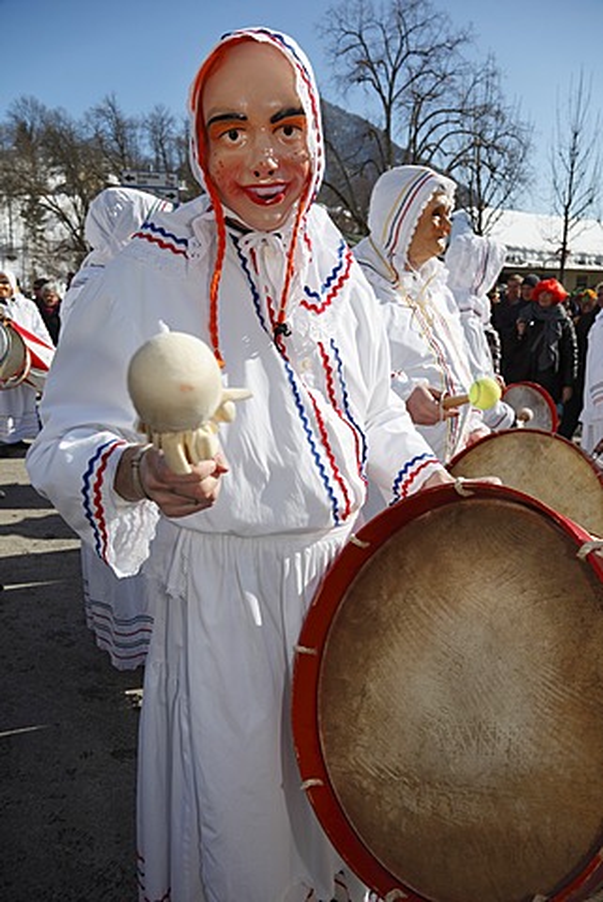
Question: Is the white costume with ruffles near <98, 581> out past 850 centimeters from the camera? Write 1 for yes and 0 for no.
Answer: 0

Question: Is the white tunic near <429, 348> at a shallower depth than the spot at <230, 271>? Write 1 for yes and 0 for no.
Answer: 0

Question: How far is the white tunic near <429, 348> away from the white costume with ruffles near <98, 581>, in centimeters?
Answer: 139.8

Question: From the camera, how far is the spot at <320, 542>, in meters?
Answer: 2.416

